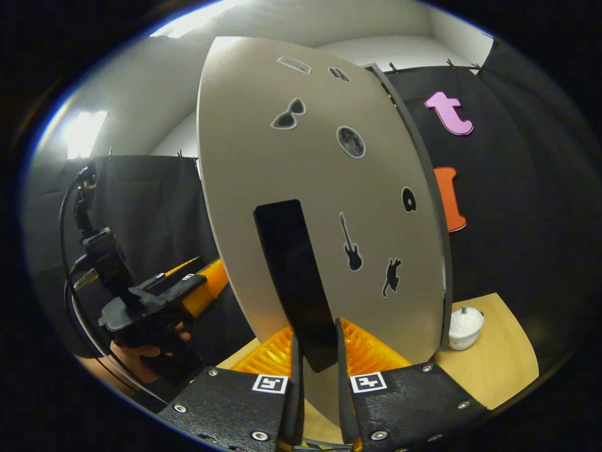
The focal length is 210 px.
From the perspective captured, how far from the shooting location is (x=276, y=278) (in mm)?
116

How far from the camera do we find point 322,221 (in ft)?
0.50

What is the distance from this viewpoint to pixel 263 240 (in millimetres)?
116

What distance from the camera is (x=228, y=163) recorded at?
12.0cm

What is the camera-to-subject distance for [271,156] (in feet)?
0.45

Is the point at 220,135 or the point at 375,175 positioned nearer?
the point at 220,135

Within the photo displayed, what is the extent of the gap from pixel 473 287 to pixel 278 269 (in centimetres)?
76.6

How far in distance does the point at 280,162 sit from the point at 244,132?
3.8cm

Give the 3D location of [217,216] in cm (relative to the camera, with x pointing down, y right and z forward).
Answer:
(-0.7, -4.9, 11.2)

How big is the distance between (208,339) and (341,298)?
1175 millimetres

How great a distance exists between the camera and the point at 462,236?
1.683ft

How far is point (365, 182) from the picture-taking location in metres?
0.18

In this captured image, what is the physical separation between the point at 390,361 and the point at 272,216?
11.4cm

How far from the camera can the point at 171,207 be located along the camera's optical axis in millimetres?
996

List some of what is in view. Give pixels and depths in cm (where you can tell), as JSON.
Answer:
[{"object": "table", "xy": [504, 358]}, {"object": "small white lidded cup", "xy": [464, 326]}, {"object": "black door handle", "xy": [294, 275], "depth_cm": 12.3}, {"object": "sticker-covered door", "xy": [316, 156], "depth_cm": 15.7}]

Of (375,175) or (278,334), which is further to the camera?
(375,175)

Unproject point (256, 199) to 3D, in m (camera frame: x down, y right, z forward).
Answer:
(-0.020, -0.029, 0.127)

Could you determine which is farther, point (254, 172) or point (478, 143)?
point (478, 143)
